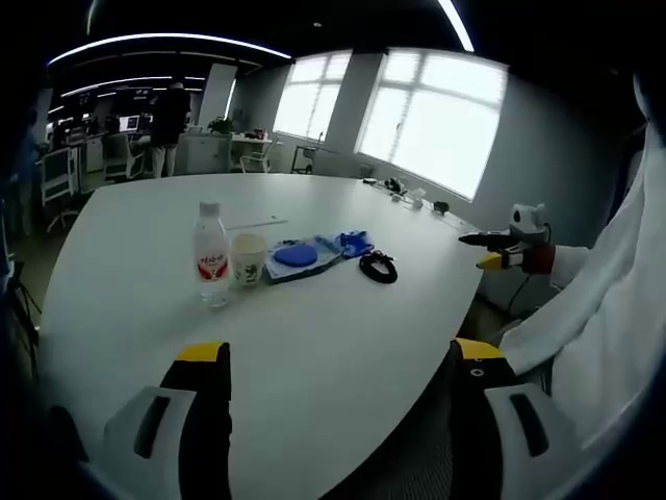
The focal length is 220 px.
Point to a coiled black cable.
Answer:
(378, 268)

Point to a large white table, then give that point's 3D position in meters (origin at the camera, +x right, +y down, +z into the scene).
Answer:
[343,344], at (0.006, 0.156, 0.331)

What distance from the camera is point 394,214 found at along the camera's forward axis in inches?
44.69

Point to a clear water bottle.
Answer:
(210, 253)

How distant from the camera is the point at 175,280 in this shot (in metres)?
0.32

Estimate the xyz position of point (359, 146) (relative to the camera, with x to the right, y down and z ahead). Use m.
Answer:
(0.277, -1.451, 2.906)

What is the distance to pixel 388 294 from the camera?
48.6cm

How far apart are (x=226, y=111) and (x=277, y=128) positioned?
2.31 m

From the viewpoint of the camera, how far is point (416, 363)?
325mm

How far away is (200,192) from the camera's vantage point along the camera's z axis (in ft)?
2.31

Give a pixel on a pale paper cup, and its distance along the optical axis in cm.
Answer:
[249,258], 34.4 cm

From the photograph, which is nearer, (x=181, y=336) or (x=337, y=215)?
(x=181, y=336)

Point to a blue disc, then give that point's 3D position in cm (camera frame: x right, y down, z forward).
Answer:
(298,255), at (-9.7, 1.8, 50.0)

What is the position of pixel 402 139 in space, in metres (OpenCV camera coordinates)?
(0.785, -1.375, 2.462)

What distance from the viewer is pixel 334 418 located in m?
0.21

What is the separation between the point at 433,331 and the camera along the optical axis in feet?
1.33

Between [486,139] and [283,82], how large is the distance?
4.28m

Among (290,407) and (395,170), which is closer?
(290,407)

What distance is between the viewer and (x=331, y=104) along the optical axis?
3.11 m

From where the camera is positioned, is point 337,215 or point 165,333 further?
point 337,215

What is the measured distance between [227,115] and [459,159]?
638.6 cm

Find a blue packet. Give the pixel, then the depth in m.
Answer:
[354, 244], 0.636 m

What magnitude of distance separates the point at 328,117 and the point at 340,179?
7.683 feet
